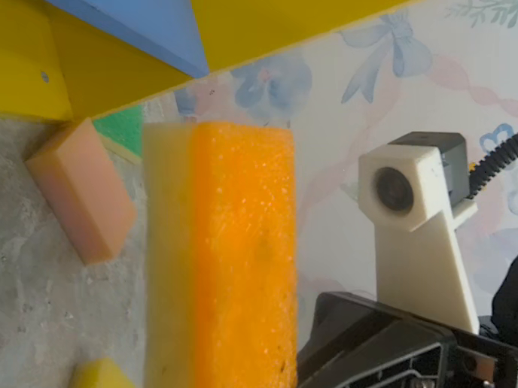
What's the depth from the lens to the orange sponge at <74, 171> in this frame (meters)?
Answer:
I'd estimate 0.406 meters.
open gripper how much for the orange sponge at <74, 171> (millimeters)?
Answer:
Somewhere near 67 millimeters.
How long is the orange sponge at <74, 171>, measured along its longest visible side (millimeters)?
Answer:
Around 107 millimeters long.
